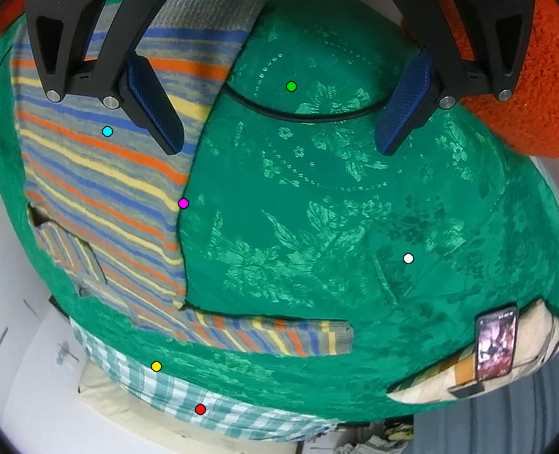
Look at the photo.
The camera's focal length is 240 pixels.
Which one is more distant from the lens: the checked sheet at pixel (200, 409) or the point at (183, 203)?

The checked sheet at pixel (200, 409).

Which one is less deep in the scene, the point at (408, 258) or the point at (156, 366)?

The point at (408, 258).

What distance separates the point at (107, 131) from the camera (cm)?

15.3 cm.

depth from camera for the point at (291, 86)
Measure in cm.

12.2 cm.

